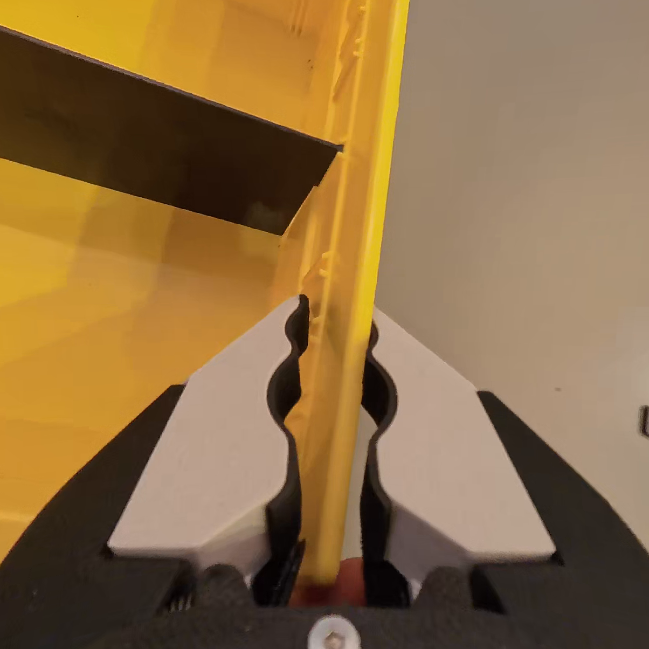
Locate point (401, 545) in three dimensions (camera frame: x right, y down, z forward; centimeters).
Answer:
(1.2, 3.6, 6.9)

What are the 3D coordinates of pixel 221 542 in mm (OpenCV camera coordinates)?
(-15, 33, 63)

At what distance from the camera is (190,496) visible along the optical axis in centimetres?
7.0

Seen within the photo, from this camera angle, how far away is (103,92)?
152mm

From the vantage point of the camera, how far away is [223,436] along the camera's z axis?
0.081 metres

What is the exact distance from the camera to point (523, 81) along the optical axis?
1.033 ft

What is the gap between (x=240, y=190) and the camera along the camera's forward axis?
190 millimetres

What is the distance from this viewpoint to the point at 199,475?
7.3 cm

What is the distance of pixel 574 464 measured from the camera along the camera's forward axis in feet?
0.798

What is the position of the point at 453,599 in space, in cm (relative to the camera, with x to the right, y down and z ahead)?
(1.7, 3.6, 5.5)

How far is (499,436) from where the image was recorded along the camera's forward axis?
81mm

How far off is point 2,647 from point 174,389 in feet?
0.162

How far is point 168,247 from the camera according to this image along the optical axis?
20.4cm
